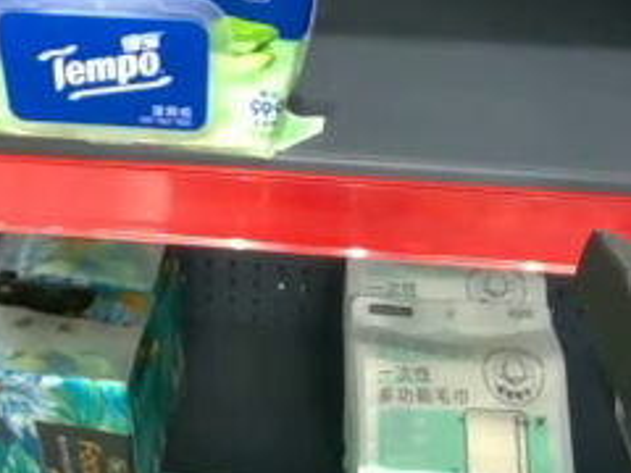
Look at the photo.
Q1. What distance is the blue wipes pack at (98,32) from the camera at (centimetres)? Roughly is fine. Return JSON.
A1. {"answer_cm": 38}

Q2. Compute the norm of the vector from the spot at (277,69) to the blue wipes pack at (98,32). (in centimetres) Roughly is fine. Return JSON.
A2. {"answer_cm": 8}

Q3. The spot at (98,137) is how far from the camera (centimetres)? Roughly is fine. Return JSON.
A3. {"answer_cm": 41}

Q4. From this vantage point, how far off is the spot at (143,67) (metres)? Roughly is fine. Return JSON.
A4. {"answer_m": 0.39}

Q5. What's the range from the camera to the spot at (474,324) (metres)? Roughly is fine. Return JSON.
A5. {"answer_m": 0.75}

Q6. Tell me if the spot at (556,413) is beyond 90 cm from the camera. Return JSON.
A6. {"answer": false}

